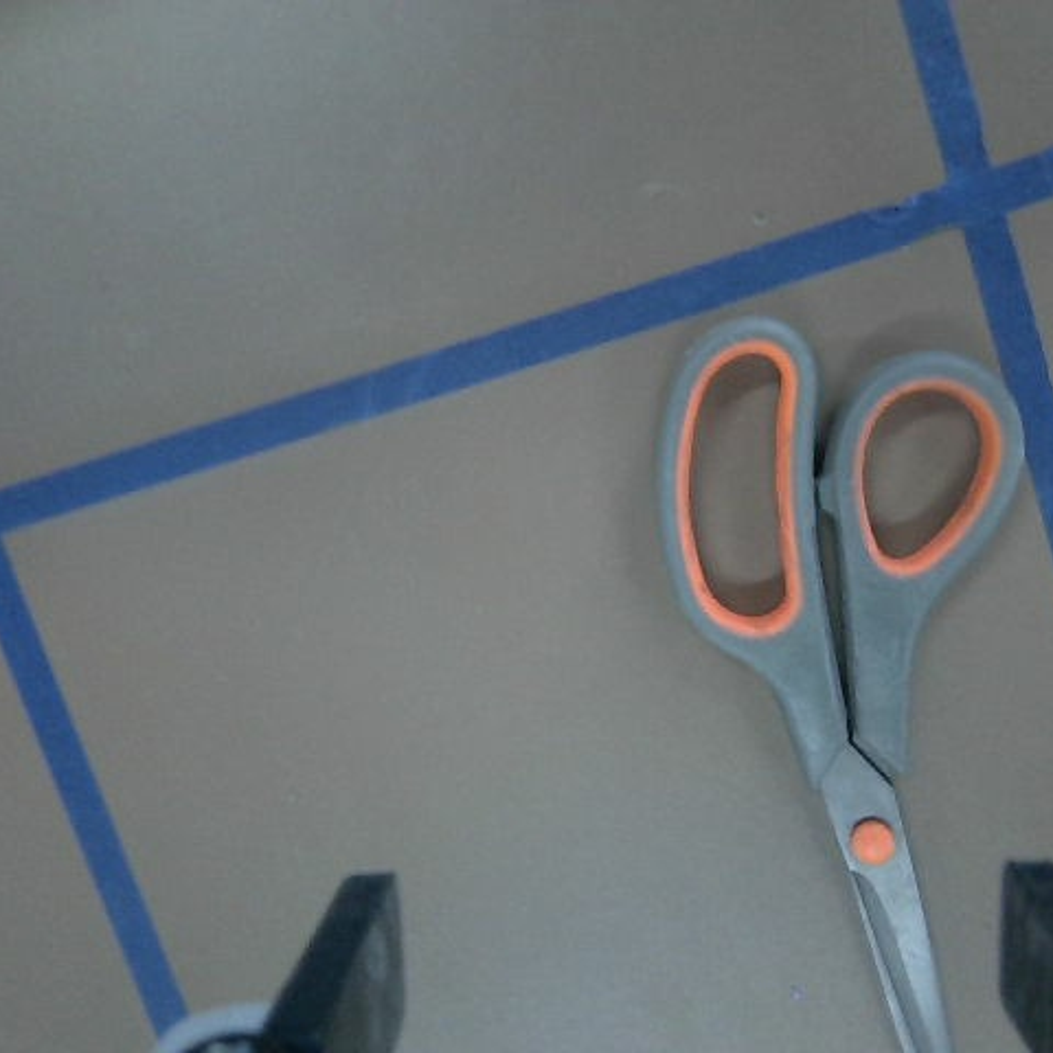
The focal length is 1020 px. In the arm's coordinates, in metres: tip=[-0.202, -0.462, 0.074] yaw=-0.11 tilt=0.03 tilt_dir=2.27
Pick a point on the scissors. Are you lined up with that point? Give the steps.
Scissors: at (841, 696)
Where the gripper would land: (679, 746)
Offset right in the image ≈ 0.037 m
Offset up in the image ≈ 0.014 m
Image right, in the arm's axes = (cos(yaw), sin(yaw)) = (cos(-0.11), sin(-0.11)) = (0.994, -0.110)
Image up, in the arm's axes = (-sin(yaw), cos(yaw)) = (0.110, 0.994)
Move = offset right × image right + offset up × image up = 0.037 × (0.994, -0.110) + 0.014 × (0.110, 0.994) = (0.038, 0.010) m
Goal = tip + move = (-0.202, -0.462) + (0.038, 0.010) = (-0.164, -0.452) m
Length of the move = √(0.038² + 0.010²) = 0.039 m
Lined up (within 0.02 m)? 0.039 ≥ 0.02, so no
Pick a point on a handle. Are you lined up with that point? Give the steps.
Handle: at (786, 646)
Where the gripper would land: (679, 746)
Offset right in the image ≈ 0.023 m
Offset up in the image ≈ 0.026 m
Image right, in the arm's axes = (cos(yaw), sin(yaw)) = (cos(-0.11), sin(-0.11)) = (0.994, -0.110)
Image up, in the arm's axes = (-sin(yaw), cos(yaw)) = (0.110, 0.994)
Move = offset right × image right + offset up × image up = 0.023 × (0.994, -0.110) + 0.026 × (0.110, 0.994) = (0.026, 0.023) m
Goal = tip + move = (-0.202, -0.462) + (0.026, 0.023) = (-0.176, -0.439) m
Length of the move = √(0.026² + 0.023²) = 0.035 m
Lined up (within 0.02 m)? 0.035 ≥ 0.02, so no
